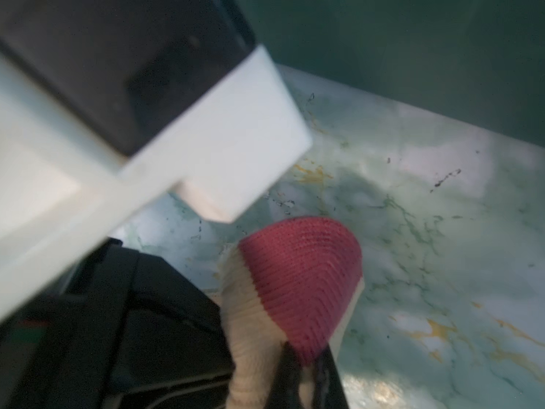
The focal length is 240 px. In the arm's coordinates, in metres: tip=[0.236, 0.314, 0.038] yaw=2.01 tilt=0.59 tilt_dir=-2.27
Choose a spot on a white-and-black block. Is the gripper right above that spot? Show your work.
White-and-black block: at (234, 132)
Spot straight below the gripper: (313, 324)
Error right in the image ≈ 0.002 m
Error up in the image ≈ 0.062 m
Image right, in the arm's axes = (cos(yaw), sin(yaw)) = (cos(2.01), sin(2.01)) = (-0.425, 0.905)
Image up, in the arm's axes = (-sin(yaw), cos(yaw)) = (-0.905, -0.425)
Move = error right × image right + error up × image up = 0.002 × (-0.425, 0.905) + 0.062 × (-0.905, -0.425) = (-0.057, -0.025) m
Target = tip + move = (0.236, 0.314) + (-0.057, -0.025) = (0.179, 0.289) m
Length of the move = √((-0.057)² + (-0.025)²) = 0.062 m
Lined up (within 0.02 m)? 0.062 ≥ 0.02, so no
